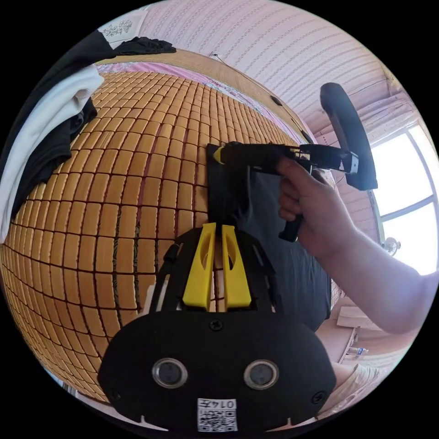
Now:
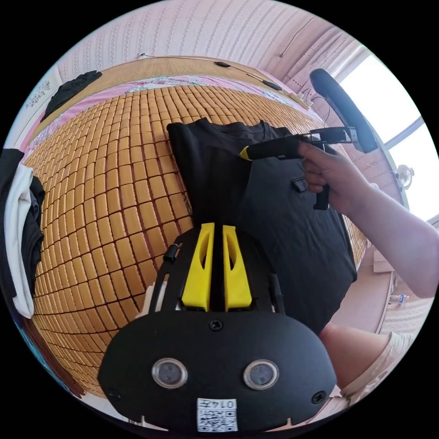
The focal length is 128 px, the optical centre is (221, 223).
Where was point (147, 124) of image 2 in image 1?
[223, 125]
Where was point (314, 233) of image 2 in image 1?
[312, 268]
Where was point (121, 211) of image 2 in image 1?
[193, 185]
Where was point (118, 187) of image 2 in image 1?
[194, 163]
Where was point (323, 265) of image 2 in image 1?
[311, 295]
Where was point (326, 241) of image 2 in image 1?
[317, 277]
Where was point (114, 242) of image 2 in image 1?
[176, 210]
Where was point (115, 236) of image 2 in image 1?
[180, 205]
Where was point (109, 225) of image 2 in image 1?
[175, 191]
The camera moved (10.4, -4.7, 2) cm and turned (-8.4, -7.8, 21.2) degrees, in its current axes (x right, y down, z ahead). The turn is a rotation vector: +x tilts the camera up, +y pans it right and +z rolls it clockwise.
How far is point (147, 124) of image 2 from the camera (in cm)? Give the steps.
Match in image 1: (223, 125)
Lens distortion: too large to triangulate
Estimated depth ≈ 19.6 cm
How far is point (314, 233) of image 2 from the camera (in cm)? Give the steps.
Match in image 1: (312, 268)
Lens distortion: too large to triangulate
Estimated depth ≈ 24.4 cm
